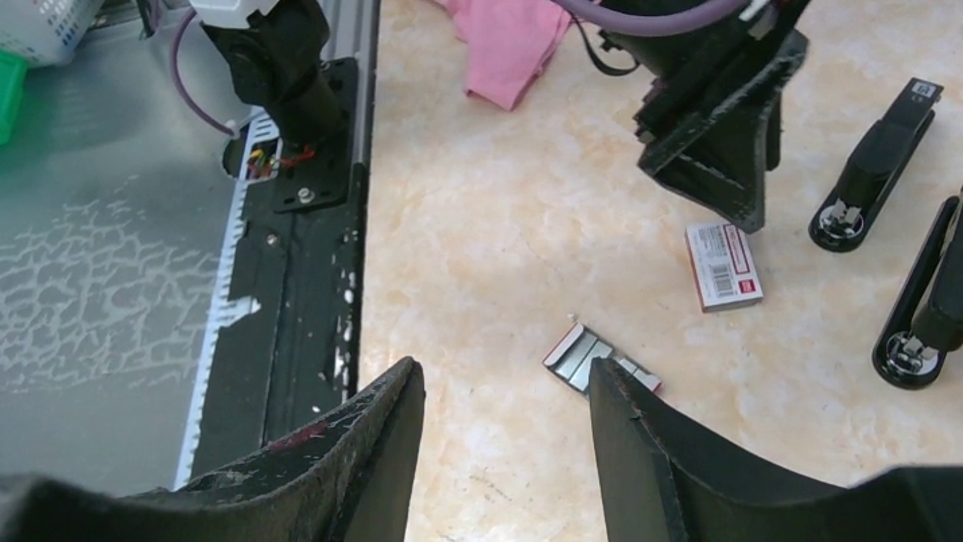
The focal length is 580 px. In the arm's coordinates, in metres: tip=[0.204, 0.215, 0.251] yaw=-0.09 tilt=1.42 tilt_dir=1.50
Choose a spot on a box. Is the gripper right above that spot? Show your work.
Box: at (723, 266)
Spot straight below the gripper: (579, 529)
Error right in the image ≈ 0.112 m
Error up in the image ≈ 0.168 m
Image right, in the arm's axes = (cos(yaw), sin(yaw)) = (cos(-0.09), sin(-0.09)) = (0.996, -0.090)
Image up, in the arm's axes = (-sin(yaw), cos(yaw)) = (0.090, 0.996)
Move = error right × image right + error up × image up = 0.112 × (0.996, -0.090) + 0.168 × (0.090, 0.996) = (0.127, 0.157) m
New position = tip + move = (0.204, 0.215) + (0.127, 0.157) = (0.331, 0.372) m
Distance to move = √(0.127² + 0.157²) = 0.202 m
Lined up (within 0.02 m)? 0.202 ≥ 0.02, so no
